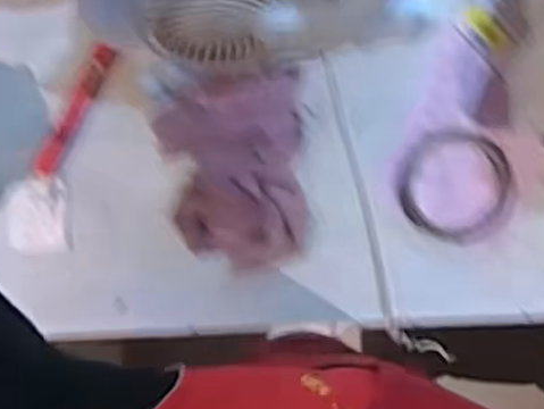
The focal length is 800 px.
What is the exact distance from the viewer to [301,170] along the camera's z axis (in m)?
0.677

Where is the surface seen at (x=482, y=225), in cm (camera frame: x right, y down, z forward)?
(17.3, 1.7, 65.2)

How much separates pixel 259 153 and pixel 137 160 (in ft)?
0.405

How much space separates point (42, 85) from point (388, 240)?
0.335 m

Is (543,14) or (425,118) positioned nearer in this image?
(543,14)

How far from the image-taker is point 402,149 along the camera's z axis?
672 mm

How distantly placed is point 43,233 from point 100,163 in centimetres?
7.8

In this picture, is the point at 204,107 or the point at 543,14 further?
the point at 204,107

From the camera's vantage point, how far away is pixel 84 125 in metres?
0.707

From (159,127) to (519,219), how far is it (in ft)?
1.039

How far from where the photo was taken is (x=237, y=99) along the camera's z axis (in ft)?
2.166

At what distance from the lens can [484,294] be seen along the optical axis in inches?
25.59

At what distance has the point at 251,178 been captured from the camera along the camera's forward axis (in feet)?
2.094

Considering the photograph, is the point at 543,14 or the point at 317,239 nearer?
the point at 543,14

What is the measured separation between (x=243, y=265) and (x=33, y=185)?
200mm

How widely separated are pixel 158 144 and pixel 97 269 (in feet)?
0.397

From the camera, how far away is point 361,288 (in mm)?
663

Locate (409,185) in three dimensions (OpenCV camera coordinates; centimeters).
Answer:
(11.5, -1.6, 66.7)

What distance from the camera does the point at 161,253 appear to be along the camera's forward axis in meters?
0.700

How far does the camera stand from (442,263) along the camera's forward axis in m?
0.656

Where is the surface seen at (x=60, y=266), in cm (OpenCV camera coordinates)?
(-18.2, 5.3, 69.4)
